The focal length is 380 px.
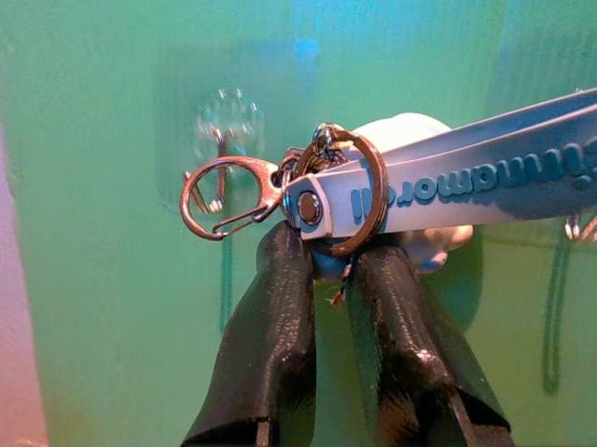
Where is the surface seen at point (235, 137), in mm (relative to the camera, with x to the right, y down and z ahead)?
(-21, -27, 124)

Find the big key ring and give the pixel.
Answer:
[359, 191]

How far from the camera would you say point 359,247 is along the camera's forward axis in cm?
8.7

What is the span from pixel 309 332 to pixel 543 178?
1.85 inches

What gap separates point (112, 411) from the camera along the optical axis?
167 mm

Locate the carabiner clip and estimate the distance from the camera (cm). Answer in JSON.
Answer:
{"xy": [224, 196], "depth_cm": 12.6}

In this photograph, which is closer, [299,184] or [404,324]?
[404,324]

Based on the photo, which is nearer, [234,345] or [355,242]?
[234,345]

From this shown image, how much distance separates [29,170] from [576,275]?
0.195 m

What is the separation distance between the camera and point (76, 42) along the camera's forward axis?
13.3cm

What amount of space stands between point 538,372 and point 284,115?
0.110 meters

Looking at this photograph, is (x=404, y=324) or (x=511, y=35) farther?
(x=511, y=35)

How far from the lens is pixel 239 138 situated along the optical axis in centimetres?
12.4

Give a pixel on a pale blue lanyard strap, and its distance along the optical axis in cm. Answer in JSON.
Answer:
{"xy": [465, 187], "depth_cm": 7.1}

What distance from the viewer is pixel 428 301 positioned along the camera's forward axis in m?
0.069

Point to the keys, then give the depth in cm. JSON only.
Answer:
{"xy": [321, 200], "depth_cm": 9.0}

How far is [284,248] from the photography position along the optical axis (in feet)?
0.275

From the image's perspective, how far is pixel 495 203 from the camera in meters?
0.069

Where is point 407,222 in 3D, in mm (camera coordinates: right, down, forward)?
(23, 1, 81)

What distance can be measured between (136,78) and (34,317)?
117 millimetres

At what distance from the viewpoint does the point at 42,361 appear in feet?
0.565
